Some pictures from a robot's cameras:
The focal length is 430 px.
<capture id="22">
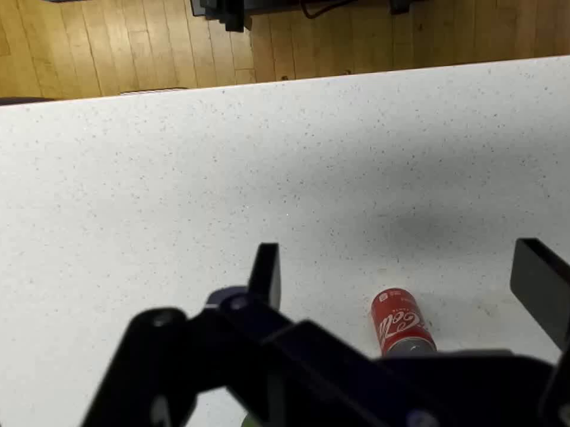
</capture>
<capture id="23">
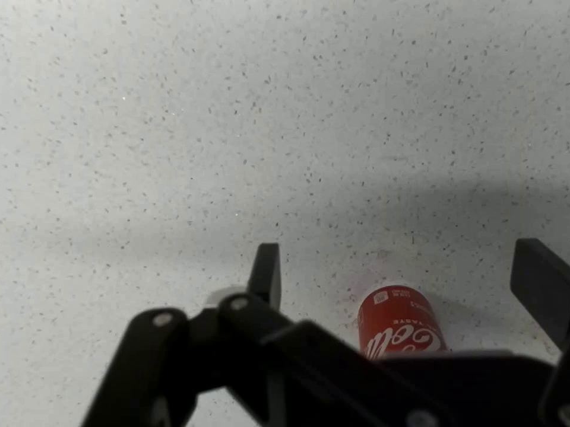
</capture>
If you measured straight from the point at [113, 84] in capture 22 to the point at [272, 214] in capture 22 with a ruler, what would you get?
Approx. 44.6 inches.
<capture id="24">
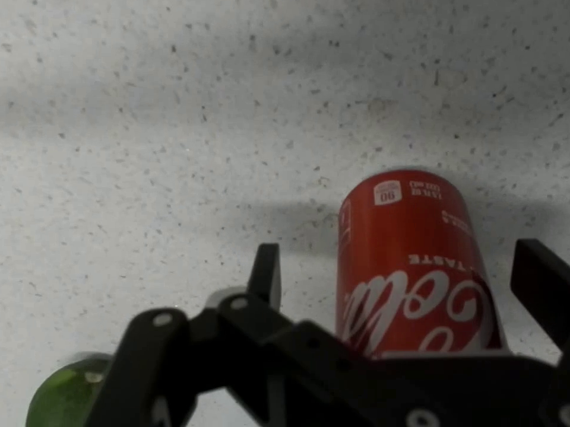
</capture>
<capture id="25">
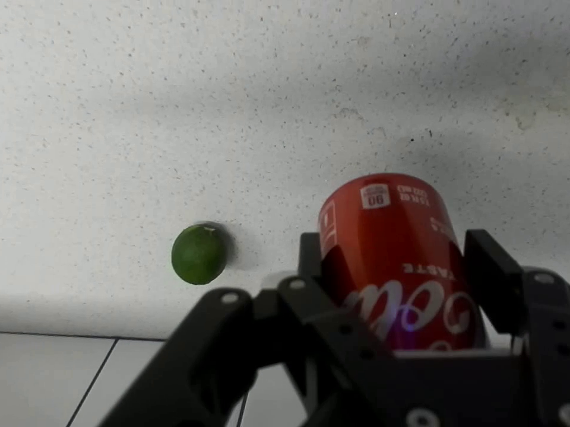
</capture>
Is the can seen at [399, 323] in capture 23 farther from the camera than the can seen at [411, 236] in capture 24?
Yes.
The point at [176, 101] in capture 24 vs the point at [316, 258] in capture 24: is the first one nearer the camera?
Yes.
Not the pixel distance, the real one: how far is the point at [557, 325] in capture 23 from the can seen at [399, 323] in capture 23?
Approx. 5.4 inches.
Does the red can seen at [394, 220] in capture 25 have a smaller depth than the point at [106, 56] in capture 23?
Yes.
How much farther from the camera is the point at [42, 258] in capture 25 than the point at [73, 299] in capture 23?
7.7 inches.
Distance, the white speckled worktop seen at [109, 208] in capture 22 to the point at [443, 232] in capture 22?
Approx. 15.4 inches.
